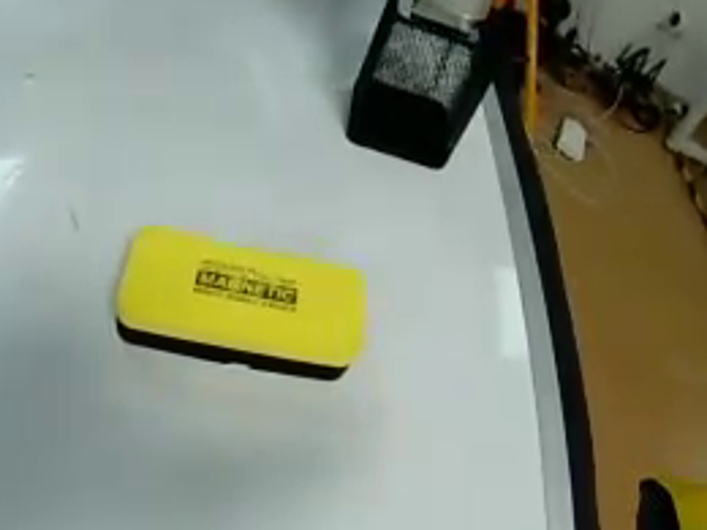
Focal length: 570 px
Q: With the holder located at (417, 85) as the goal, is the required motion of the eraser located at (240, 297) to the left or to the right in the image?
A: Right.
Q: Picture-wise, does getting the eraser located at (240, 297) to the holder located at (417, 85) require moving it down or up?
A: Up.
